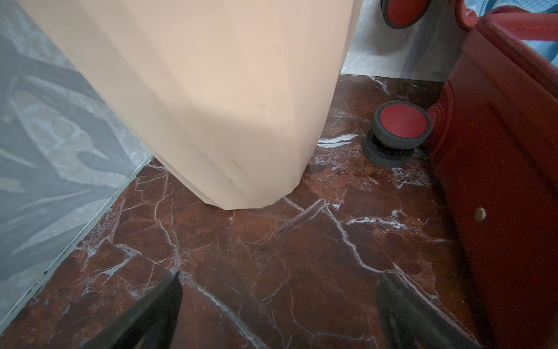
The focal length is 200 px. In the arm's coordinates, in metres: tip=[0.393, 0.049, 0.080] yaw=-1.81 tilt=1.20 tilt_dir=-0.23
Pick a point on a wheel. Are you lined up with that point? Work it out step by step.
Wheel: pixel (390, 158)
Where the gripper would land if it went straight down: (281, 311)
Error right in the picture ≈ 0.126 m
Error up in the picture ≈ 0.133 m
Picture right, in the arm's axes = (cos(yaw), sin(yaw)) = (cos(-1.81), sin(-1.81)) = (-0.237, -0.972)
Picture up, in the arm's axes = (-sin(yaw), cos(yaw)) = (0.972, -0.237)
Move = error right × picture right + error up × picture up = 0.126 × (-0.237, -0.972) + 0.133 × (0.972, -0.237) = (0.099, -0.154) m
Goal = tip + move = (0.393, 0.049) + (0.099, -0.154) = (0.492, -0.105) m
Length of the move = √(0.099² + (-0.154)²) = 0.183 m
Lined up (within 0.02 m)? 0.183 ≥ 0.02, so no
